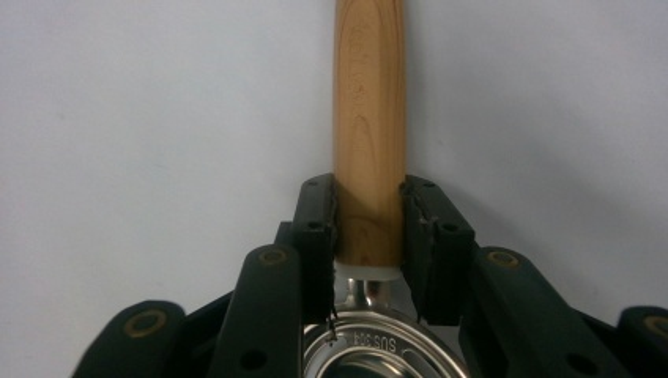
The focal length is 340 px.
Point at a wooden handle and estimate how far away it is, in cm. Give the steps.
Pixel: (369, 87)
Opposite edges: (334, 133), (404, 133)
Size in the image = 404 - 334 = 70 px
Physical size: about 1.9 cm
Depth = focal length * physical size / size in the image = 340 * 1.9 / 70 = 9.2 cm
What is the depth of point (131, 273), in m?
0.127
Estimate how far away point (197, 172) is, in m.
0.124
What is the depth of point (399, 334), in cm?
8.6
